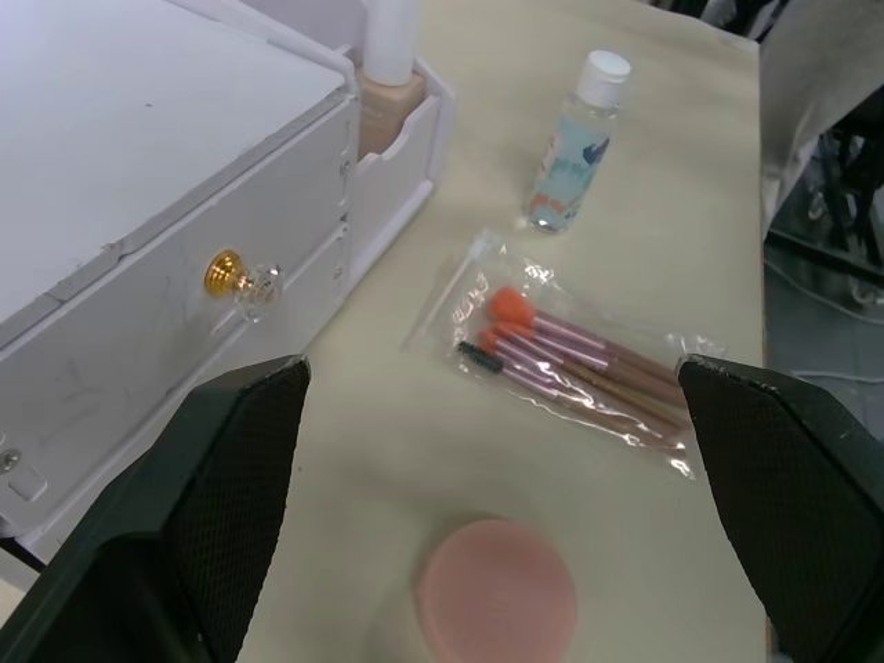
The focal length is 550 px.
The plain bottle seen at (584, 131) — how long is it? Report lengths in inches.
4.1 inches.

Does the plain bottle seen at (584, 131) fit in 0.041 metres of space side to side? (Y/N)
Y.

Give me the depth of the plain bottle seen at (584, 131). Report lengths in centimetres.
28.5 centimetres.

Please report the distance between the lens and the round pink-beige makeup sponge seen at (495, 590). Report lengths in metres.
0.192 metres.

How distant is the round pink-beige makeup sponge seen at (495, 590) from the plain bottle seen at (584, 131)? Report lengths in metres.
0.224 metres.

